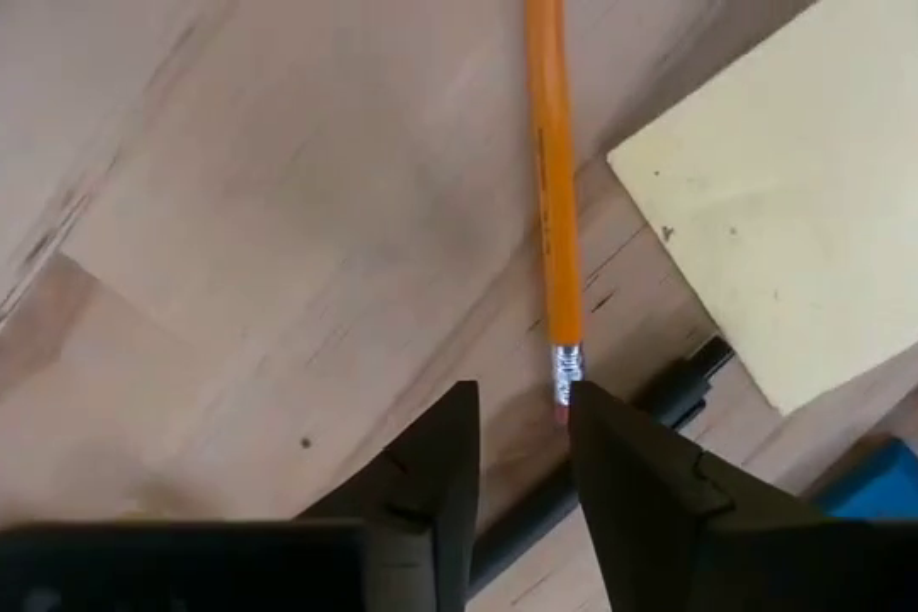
> Left of the end effector or right of it, where's the dark pen at 672,390?
right
> How far must the fingertips go to be at the blue block at 886,481 in inches? A rough figure will do.
about 4 in
> What distance is the dark pen at 672,390 from the camera at in inches? A rough figure will do.
about 5 in
